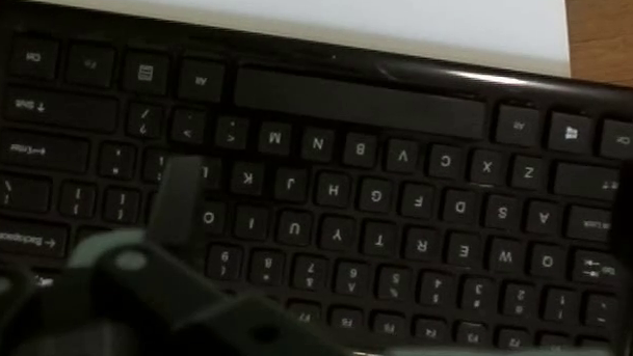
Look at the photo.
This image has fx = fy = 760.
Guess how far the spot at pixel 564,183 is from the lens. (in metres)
Roughly 0.347 meters from the viewpoint.
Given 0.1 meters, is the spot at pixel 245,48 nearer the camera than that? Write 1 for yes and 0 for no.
0
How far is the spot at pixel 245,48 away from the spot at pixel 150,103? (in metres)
Close to 0.047 meters.
